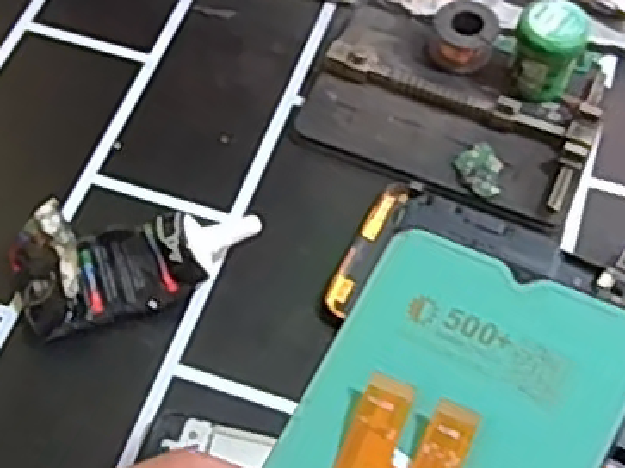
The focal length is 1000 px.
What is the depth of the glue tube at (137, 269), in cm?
41.3
